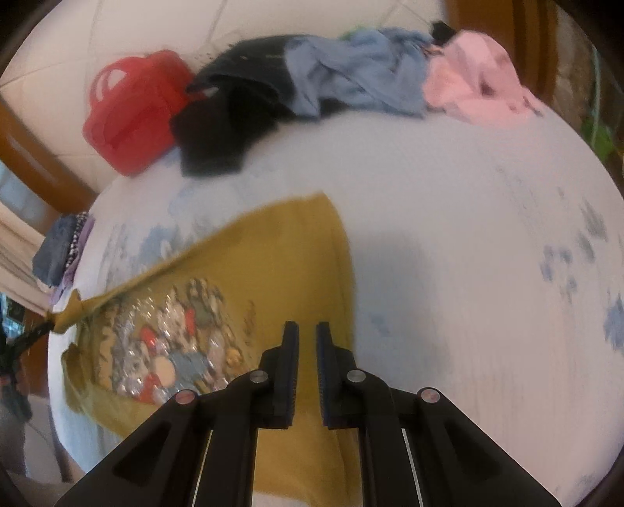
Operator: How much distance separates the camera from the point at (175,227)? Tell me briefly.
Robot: About 31.9 centimetres.
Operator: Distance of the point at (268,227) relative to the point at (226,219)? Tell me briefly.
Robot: Just about 8.3 centimetres.
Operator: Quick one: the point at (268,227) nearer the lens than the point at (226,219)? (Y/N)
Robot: Y
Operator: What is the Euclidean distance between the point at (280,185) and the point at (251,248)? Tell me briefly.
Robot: Best guess: 9.5 centimetres.
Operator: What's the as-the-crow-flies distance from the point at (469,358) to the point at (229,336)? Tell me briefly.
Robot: 20.6 centimetres or so.
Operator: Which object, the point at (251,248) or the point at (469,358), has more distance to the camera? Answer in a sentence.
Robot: The farther one is the point at (251,248).
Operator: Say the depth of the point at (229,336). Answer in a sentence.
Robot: The depth is 21.0 centimetres.
